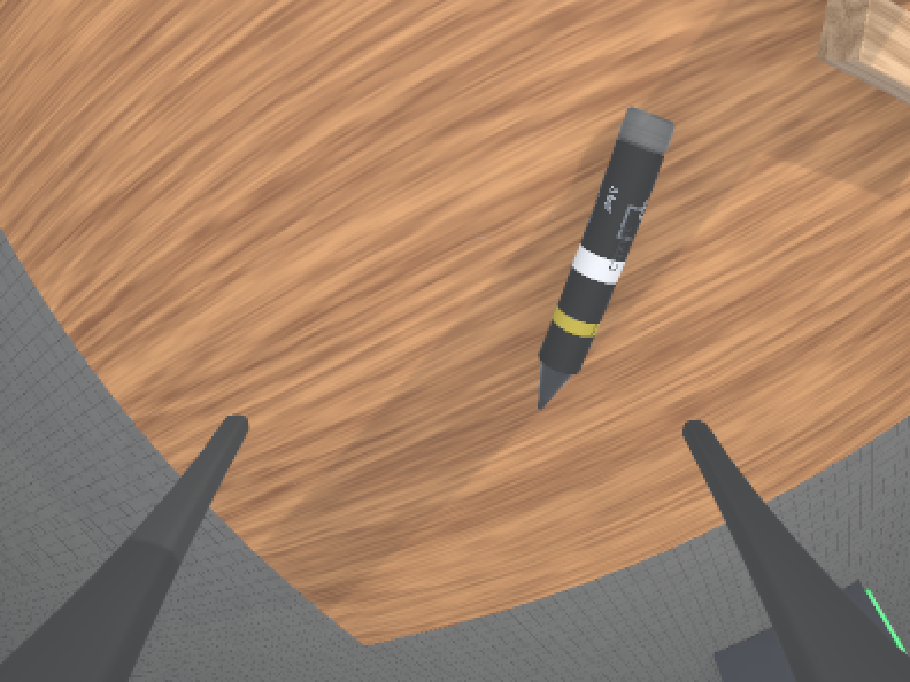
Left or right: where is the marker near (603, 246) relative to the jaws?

Right.

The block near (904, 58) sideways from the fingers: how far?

Right by 6.0 inches.

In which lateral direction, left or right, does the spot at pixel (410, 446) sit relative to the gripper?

Left.

